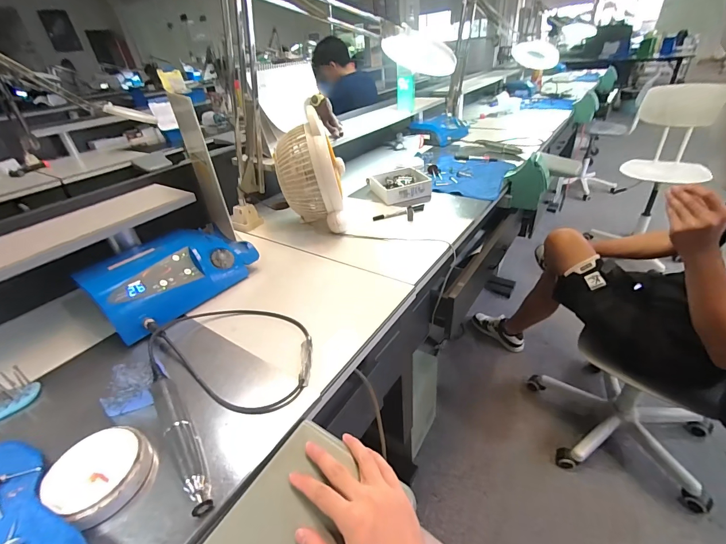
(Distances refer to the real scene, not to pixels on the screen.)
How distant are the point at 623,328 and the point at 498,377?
22.03 inches

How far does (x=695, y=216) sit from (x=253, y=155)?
90.0 cm

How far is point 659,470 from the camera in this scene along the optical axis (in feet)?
3.572

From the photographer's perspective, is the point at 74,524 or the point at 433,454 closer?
the point at 74,524

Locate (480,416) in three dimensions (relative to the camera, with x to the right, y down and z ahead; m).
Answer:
(0.437, 0.540, 1.266)

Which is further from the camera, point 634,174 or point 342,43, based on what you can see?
point 342,43

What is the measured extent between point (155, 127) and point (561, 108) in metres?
2.437

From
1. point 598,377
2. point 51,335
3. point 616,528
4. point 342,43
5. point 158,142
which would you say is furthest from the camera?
point 342,43

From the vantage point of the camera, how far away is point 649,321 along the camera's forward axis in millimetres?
933

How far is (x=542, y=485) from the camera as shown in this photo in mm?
1141

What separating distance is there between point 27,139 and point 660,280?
8.774 ft

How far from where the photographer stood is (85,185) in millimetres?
1543

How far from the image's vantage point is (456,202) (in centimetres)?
88.0

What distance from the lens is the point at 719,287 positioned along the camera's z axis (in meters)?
0.638

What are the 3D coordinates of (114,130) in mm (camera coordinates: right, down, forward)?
(-1462, -833, 2001)

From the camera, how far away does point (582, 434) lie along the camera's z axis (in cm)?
122.8

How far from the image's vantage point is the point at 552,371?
147.9 centimetres

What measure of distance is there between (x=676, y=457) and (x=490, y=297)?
3.075 ft

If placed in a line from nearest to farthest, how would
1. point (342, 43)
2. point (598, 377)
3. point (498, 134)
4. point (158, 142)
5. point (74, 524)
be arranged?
point (74, 524), point (598, 377), point (498, 134), point (158, 142), point (342, 43)

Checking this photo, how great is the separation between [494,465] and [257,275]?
1072 millimetres

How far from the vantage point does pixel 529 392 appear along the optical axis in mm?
1391

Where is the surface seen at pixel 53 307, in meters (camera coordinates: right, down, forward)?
(-0.551, 0.064, 0.605)

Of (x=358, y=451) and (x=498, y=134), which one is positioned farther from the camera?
(x=498, y=134)
